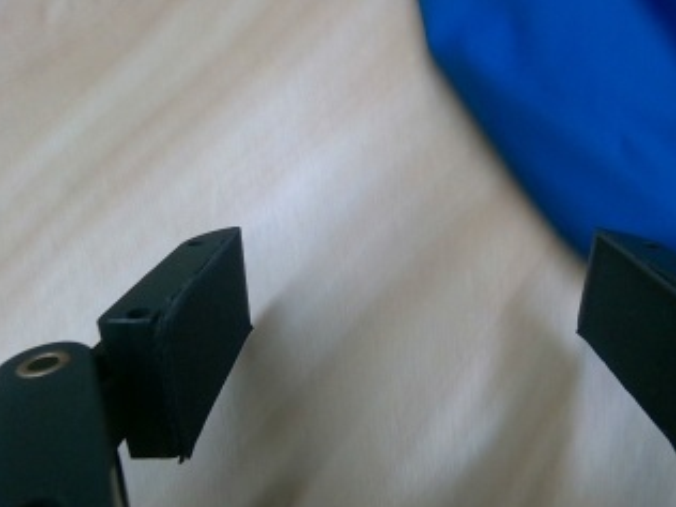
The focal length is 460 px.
Of the spot at pixel (129, 125) and the spot at pixel (321, 364), the one with the larger depth is the spot at pixel (129, 125).
In terms of distance to the camera, between the spot at pixel (407, 390) and the spot at pixel (657, 150) the larger belongs to the spot at pixel (657, 150).
From where the picture was taken, the spot at pixel (244, 75) is about 14.3 cm away.
In camera coordinates, the spot at pixel (214, 469) has a depth of 9.6 cm.
A string stretched from the spot at pixel (129, 125) to the spot at pixel (674, 219) would measure 14.6 cm.
Looking through the camera, the spot at pixel (674, 219) is about 10.5 cm away.
